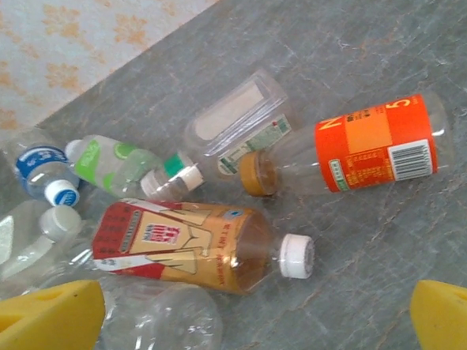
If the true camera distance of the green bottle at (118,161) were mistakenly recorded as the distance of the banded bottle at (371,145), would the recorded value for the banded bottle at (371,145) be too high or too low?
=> too high
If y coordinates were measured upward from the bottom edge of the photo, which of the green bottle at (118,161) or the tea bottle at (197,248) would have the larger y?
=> the green bottle
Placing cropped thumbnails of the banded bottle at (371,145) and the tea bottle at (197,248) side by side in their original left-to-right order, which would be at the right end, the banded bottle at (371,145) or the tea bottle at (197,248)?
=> the banded bottle
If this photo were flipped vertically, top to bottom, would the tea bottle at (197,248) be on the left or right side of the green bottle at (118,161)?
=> right
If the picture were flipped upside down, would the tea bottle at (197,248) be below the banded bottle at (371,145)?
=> no
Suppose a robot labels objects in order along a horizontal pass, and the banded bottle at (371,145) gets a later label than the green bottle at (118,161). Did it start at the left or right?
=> left
